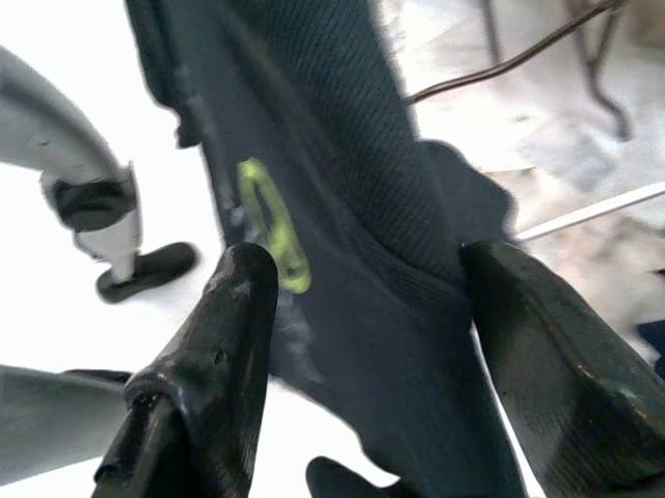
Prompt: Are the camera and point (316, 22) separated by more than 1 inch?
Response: yes

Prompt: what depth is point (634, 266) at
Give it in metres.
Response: Close to 0.959 metres.

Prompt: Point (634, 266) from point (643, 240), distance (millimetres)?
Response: About 79 millimetres, straight-line.

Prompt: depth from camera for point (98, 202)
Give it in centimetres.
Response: The camera is 45.2 centimetres from point (98, 202).

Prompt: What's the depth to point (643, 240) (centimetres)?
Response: Looks like 98.9 centimetres.

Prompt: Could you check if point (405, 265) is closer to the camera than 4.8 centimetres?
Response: no

